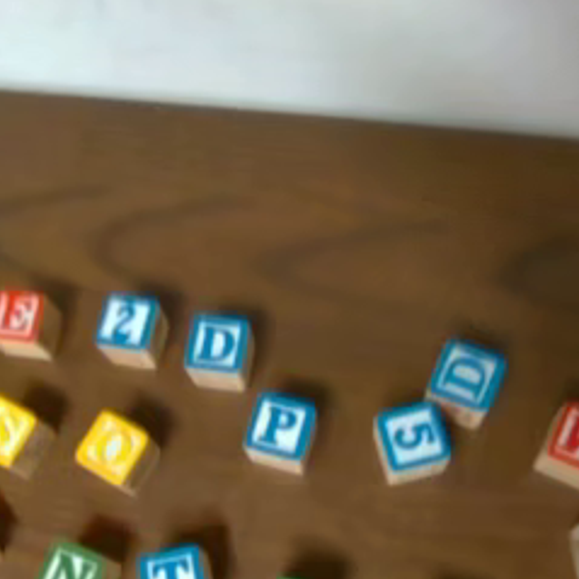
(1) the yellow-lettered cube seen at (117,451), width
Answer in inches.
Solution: Approximately 1.5 inches.
